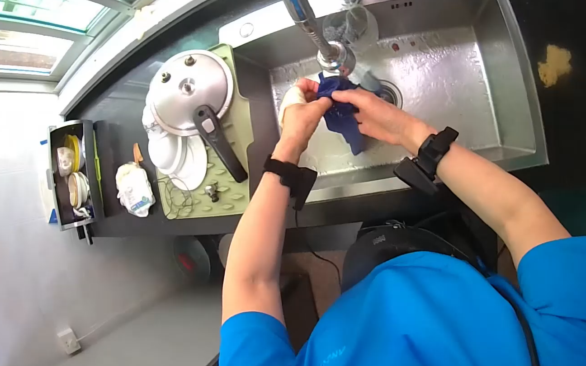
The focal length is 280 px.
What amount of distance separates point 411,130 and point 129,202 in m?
0.783

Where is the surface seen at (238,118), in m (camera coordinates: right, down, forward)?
(-0.126, -0.141, 0.604)

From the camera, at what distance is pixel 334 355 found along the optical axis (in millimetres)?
232

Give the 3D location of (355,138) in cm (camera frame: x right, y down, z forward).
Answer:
(15.3, -10.9, 66.6)

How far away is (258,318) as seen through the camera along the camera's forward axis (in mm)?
293

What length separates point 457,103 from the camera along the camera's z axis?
58.6 cm

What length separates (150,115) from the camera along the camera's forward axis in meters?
0.591

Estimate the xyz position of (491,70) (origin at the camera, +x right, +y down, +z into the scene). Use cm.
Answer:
(47.5, -28.3, 51.4)

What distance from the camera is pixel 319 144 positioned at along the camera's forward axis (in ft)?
2.439

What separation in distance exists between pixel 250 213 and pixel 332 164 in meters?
0.399

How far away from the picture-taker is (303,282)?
149.6 cm

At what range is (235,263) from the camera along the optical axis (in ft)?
1.162

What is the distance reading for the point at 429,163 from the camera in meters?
0.360

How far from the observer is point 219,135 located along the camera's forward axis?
570 millimetres

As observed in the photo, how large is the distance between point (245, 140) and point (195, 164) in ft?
0.491

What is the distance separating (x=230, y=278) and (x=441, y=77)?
64.8cm

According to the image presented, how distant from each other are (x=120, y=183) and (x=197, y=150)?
1.134 feet
